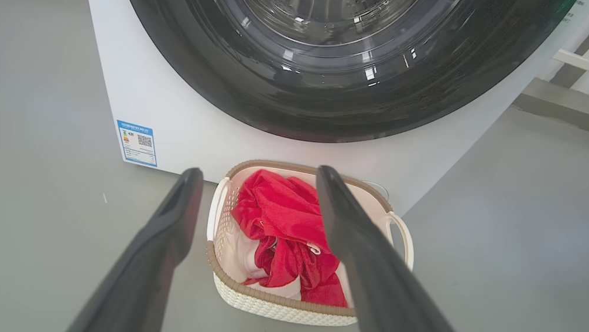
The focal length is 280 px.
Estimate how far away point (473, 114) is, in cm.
39.0
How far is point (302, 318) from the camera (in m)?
0.37
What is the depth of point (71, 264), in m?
0.45
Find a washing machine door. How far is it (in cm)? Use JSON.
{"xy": [189, 41], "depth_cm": 34.9}
